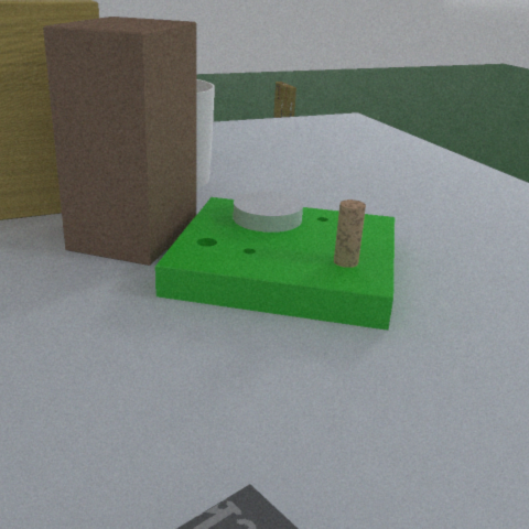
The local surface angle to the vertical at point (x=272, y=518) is 90 degrees.
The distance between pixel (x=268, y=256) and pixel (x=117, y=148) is 3.5 inches.
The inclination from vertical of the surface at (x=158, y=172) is 0 degrees.
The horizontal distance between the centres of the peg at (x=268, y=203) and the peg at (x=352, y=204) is 2.5 inches.
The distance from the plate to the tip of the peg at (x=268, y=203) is 0.4 inches.
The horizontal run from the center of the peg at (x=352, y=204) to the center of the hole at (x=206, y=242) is 2.7 inches.
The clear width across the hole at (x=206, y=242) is 0.4 inches.
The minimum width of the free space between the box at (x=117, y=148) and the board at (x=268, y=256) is 0.3 inches.
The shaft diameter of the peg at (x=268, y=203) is 1.5 inches.
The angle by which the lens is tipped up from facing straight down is 64 degrees.
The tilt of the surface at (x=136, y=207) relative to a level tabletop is 90 degrees.
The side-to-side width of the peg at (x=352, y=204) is 0.5 inches.
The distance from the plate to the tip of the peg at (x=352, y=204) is 1.1 inches.
